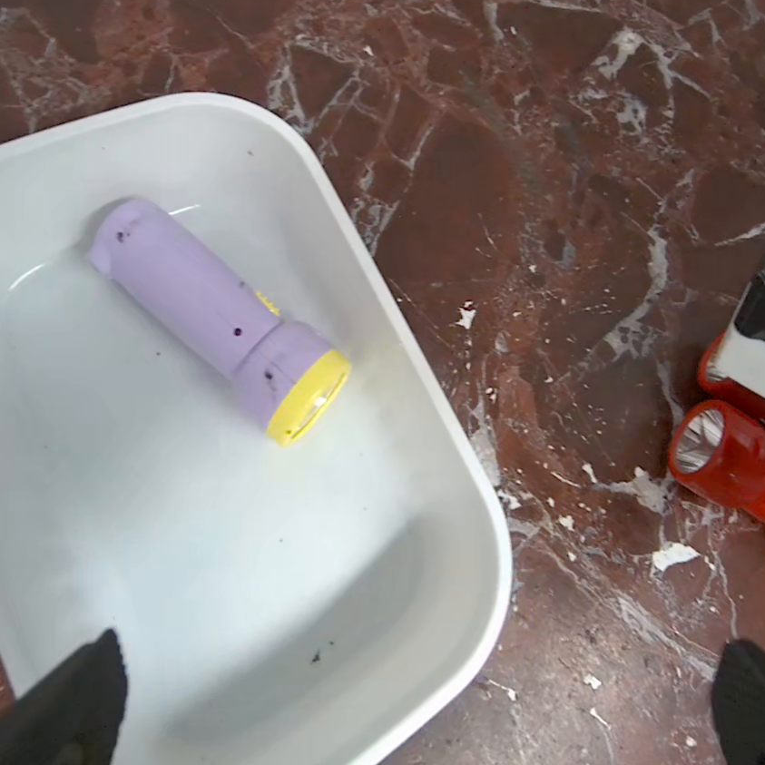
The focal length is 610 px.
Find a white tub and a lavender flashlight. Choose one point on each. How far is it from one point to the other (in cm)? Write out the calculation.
White tub: pixel (297, 581), depth: about 27.0 cm
Lavender flashlight: pixel (285, 368), depth: about 25.1 cm
Offset in the image plane: about 8.9 cm
Depth offset = 27.0 - 25.1 = 1.9 cm
Straight-line distance = sqrt(offset in the image plane^2 + depth offset^2) = sqrt(8.9^2 + 1.9^2) = 9.1 cm
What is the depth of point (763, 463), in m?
0.301
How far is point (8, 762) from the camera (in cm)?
7.1
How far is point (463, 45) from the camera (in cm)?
39.1
